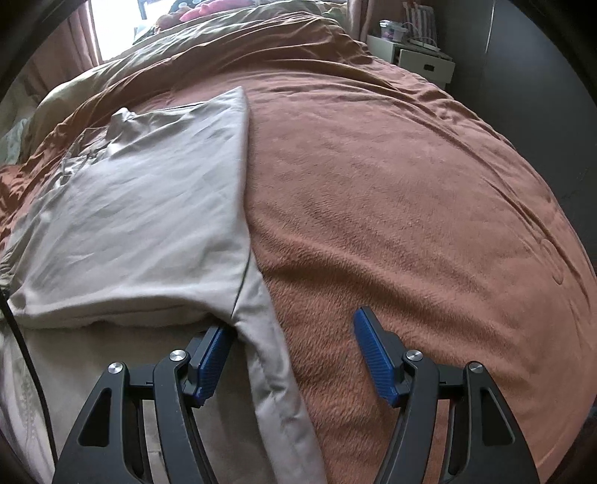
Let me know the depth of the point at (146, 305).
11cm.
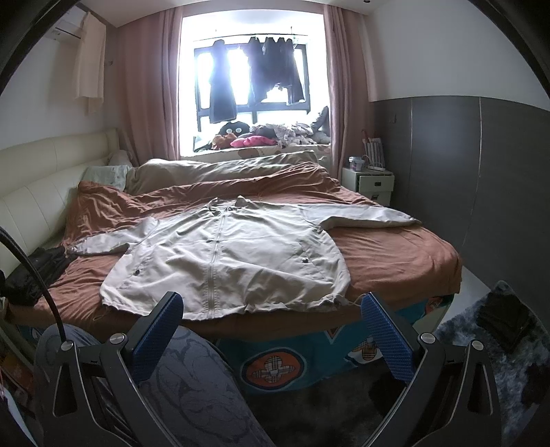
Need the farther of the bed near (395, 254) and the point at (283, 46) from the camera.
The point at (283, 46).
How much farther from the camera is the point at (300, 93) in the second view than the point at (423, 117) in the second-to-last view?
176cm.
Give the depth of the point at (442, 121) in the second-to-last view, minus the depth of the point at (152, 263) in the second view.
-22cm.
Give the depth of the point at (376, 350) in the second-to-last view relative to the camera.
8cm.
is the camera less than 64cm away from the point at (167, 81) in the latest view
No.
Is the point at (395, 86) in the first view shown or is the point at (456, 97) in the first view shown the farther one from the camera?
The point at (456, 97) in the first view shown.
